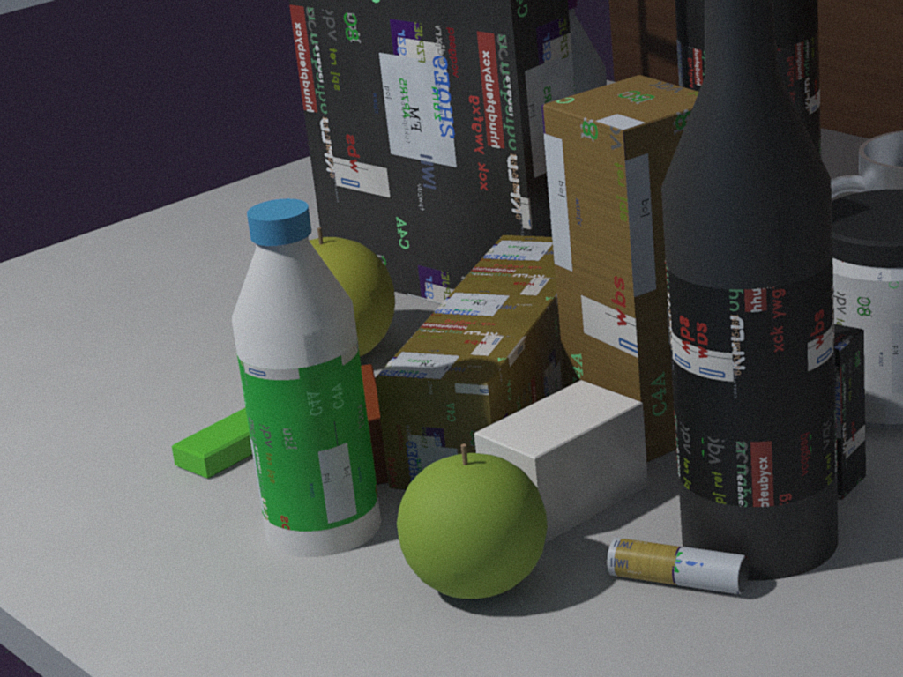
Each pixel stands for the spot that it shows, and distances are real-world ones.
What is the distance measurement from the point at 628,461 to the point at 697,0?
33.0 centimetres

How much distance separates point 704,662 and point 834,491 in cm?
11.8

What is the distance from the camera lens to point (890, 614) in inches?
34.44

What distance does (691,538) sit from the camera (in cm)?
92.8

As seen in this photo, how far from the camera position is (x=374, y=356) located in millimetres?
1192

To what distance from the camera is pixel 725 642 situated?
868 mm

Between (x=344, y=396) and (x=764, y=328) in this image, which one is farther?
(x=344, y=396)

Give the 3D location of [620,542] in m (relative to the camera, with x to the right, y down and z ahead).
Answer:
(0.081, 0.098, 0.921)

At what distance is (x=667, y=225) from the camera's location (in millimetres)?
871

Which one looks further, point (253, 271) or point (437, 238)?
point (437, 238)

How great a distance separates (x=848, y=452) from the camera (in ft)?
3.179

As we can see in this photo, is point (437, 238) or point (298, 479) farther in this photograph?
point (437, 238)

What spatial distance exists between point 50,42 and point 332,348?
459.9 centimetres

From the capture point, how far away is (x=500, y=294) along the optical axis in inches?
42.84

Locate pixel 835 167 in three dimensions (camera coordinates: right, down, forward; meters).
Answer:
(0.283, -0.126, 1.420)

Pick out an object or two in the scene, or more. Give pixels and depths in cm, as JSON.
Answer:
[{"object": "bottle", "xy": [303, 390], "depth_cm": 93.6}, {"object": "block", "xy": [215, 446], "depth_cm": 106.6}]

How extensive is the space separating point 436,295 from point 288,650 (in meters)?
0.405

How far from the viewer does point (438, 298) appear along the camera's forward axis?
1.256 meters
